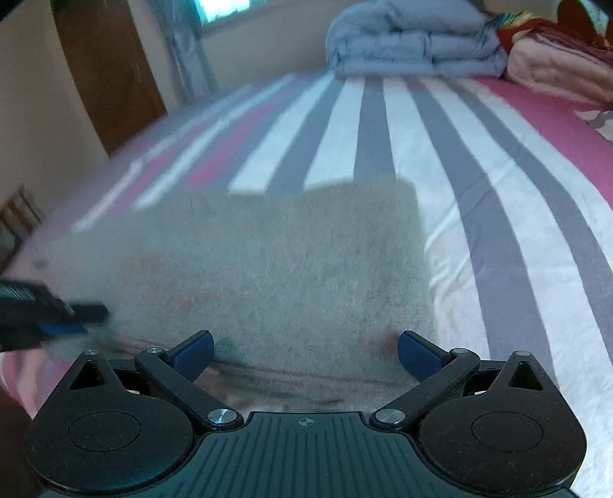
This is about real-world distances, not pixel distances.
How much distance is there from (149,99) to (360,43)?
1904 millimetres

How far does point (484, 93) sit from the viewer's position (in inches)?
15.92

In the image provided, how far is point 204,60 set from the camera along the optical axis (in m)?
1.45

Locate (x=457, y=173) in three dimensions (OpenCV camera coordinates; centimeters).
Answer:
(15.0, -9.5, 24.0)

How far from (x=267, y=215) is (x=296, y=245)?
51 millimetres

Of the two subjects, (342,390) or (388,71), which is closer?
(342,390)

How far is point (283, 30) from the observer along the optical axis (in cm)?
128.3

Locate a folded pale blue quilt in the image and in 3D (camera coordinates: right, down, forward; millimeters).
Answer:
(413, 42), at (294, -614, 541)

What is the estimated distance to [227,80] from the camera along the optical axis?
5.167 ft

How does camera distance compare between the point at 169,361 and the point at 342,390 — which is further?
the point at 342,390

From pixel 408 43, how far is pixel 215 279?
30.89 inches

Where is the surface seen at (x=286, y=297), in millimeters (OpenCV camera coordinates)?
(-11, 17, 180)

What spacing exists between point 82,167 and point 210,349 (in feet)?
9.97

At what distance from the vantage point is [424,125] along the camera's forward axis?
33.4cm

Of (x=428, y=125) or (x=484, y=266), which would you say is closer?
(x=484, y=266)

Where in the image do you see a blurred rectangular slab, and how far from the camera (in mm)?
(268,268), 200 mm

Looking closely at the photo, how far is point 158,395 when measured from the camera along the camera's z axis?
72 millimetres

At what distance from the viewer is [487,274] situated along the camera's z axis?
160mm

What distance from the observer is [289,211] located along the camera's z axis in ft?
0.77
